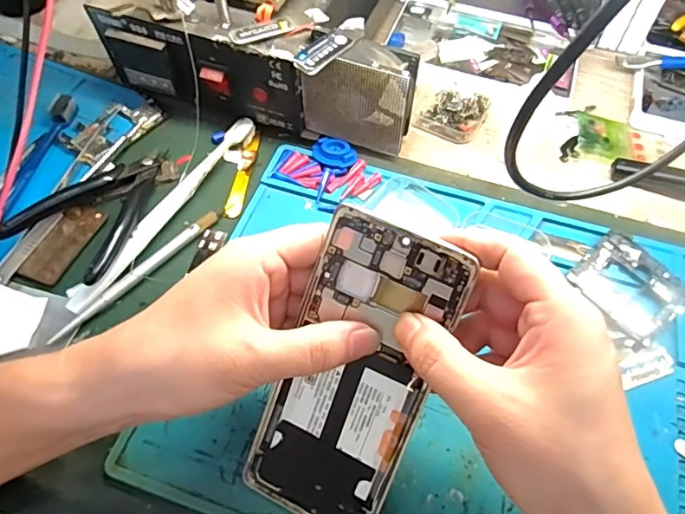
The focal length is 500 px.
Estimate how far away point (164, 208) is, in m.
0.362
